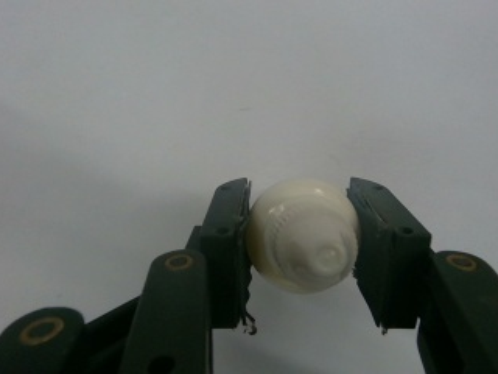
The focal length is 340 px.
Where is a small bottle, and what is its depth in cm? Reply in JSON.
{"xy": [304, 228], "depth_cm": 7.8}
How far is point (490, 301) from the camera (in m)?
0.06
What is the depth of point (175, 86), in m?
0.16
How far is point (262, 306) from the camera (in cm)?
15.3
